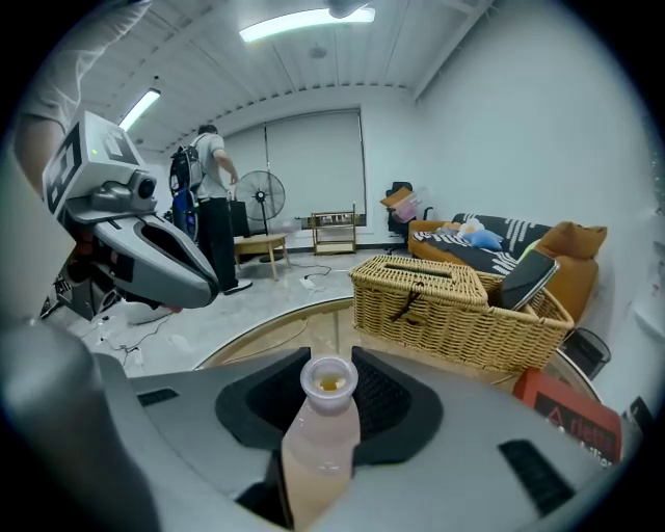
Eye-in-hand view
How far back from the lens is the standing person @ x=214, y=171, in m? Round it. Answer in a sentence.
Relative to the camera, the standing person @ x=214, y=171 sits at a depth of 1.0 m.
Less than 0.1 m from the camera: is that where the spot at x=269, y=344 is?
No.
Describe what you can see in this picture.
A gripper holds a small open bottle near a round table in a white room, with a basket, a sofa, a standing fan, a person wearing a backpack, and another gripper device held at the left.
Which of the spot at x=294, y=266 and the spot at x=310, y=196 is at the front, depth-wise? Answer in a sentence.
Checking the spot at x=294, y=266 against the spot at x=310, y=196, the one with less depth is the spot at x=294, y=266.
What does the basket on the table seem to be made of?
Woven wicker
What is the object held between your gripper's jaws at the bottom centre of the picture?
It is a small, pale, translucent bottle with an open top.
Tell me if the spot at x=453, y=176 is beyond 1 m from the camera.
Yes.
